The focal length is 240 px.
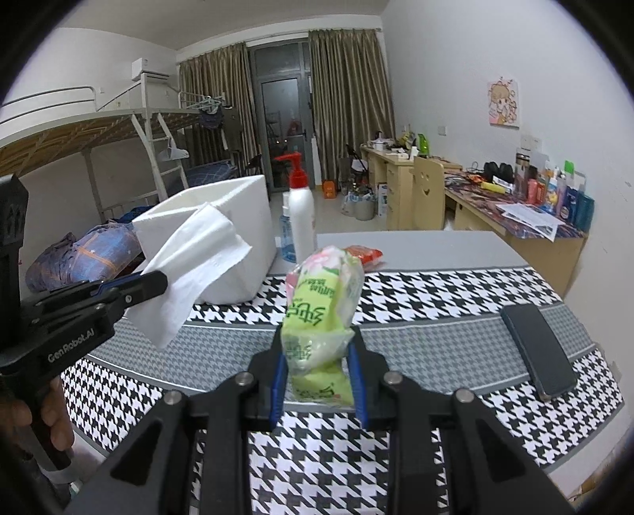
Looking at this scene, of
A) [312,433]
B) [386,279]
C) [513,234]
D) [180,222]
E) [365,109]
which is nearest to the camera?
[312,433]

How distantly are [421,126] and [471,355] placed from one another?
8.899ft

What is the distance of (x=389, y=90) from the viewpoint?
281.4cm

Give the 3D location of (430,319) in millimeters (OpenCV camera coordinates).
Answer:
(152, 66, 296)

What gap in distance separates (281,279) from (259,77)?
13.220ft

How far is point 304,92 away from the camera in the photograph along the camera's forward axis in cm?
303.4

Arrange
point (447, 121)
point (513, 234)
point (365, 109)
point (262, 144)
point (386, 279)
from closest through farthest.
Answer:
point (386, 279), point (513, 234), point (447, 121), point (365, 109), point (262, 144)

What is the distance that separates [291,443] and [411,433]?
0.177 m

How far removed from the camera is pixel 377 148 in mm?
2402

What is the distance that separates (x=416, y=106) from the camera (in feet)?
6.989

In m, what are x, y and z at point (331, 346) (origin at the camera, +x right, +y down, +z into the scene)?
(0.006, 0.033, 0.102)

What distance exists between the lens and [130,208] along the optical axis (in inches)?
81.29

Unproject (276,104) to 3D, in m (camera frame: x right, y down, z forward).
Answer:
(-0.637, -2.606, 3.154)

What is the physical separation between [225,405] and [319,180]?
156.29 inches

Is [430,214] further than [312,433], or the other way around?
[430,214]

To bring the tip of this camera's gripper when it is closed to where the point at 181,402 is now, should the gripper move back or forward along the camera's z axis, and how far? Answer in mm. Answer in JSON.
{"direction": "back", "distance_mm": 67}

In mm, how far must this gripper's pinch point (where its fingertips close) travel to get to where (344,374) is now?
28

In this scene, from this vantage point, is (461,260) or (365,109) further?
(365,109)

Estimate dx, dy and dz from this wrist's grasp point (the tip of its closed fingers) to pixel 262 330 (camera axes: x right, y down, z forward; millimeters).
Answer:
(-73, 44, 181)

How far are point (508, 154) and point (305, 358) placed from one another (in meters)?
1.588

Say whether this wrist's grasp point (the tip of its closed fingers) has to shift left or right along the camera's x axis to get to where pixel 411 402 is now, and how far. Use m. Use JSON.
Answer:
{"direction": "right", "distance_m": 0.029}

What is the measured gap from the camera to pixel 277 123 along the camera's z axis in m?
3.319

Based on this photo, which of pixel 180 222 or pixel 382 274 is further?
pixel 382 274

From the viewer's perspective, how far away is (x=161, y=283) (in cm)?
15.5

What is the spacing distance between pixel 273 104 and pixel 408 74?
2115mm

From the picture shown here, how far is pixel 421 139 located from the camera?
2.107 m

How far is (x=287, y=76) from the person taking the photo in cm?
288.9
